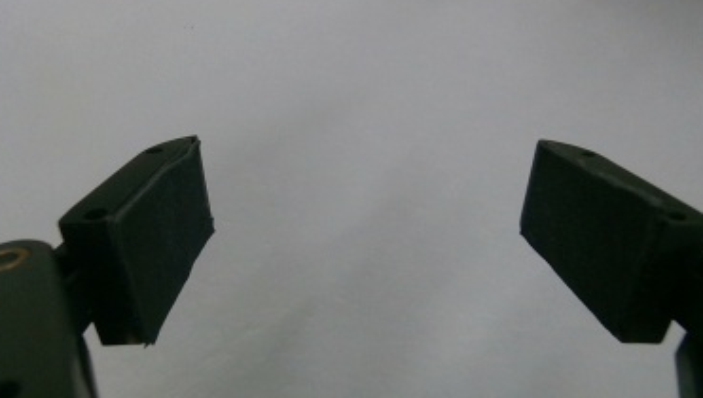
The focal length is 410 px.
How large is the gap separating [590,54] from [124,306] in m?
0.25

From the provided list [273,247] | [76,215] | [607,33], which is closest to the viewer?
[76,215]

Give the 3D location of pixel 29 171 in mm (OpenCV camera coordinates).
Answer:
(-148, -13, 184)

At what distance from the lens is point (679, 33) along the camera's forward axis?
0.780ft

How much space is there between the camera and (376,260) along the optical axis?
0.551 feet

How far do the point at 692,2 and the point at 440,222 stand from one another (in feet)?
0.73

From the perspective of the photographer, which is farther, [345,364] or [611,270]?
[345,364]

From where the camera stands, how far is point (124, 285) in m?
0.07

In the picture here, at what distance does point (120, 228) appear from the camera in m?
0.07

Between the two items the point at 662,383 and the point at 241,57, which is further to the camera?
the point at 241,57

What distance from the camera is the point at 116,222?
6.7 cm

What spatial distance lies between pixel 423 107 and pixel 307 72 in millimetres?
64

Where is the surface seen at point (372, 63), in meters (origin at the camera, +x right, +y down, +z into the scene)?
(0.011, -0.073, 0.222)

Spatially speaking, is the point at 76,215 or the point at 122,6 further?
the point at 122,6

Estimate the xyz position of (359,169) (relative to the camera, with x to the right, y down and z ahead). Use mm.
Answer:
(3, -13, 189)

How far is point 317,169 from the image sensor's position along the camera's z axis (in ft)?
0.62

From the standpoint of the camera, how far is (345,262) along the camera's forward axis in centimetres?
16.7

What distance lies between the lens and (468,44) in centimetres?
23.0

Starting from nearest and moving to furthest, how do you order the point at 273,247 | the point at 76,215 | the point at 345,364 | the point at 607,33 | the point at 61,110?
the point at 76,215 < the point at 345,364 < the point at 273,247 < the point at 61,110 < the point at 607,33

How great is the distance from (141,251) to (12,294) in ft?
0.06

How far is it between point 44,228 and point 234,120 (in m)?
0.09

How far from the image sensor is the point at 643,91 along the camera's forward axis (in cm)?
21.6

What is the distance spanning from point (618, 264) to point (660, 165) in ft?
0.50
